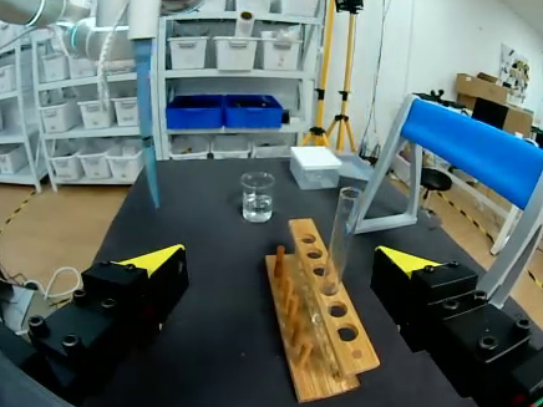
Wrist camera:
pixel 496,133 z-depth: 22.0 cm
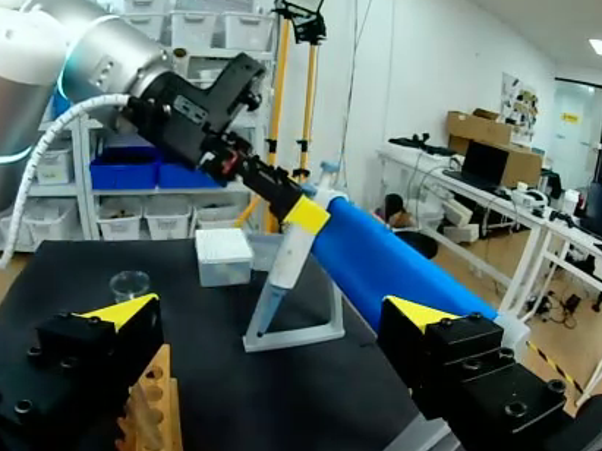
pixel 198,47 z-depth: 150.8 cm
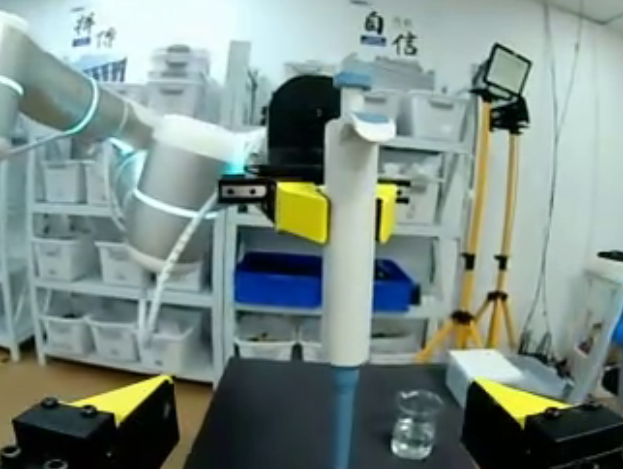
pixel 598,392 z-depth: 189.5 cm
